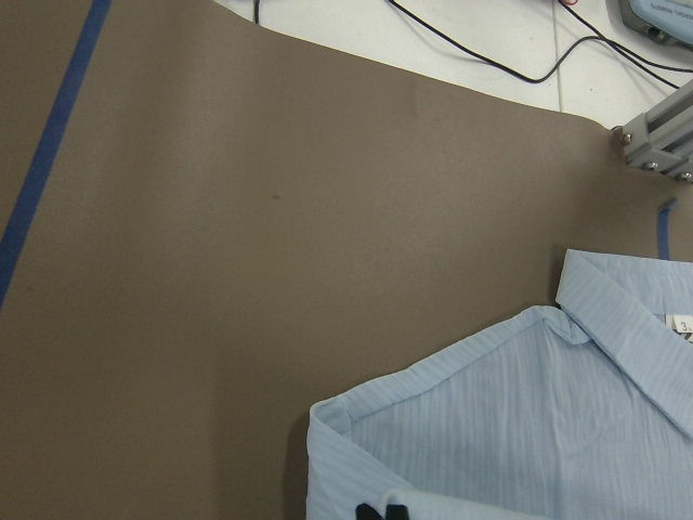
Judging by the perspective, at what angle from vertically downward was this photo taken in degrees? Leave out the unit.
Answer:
26
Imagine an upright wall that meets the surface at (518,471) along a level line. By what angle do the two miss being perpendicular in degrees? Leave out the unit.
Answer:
1
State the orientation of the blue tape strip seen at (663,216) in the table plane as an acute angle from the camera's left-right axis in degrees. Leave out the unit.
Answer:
72
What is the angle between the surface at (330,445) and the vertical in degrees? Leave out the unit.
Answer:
59
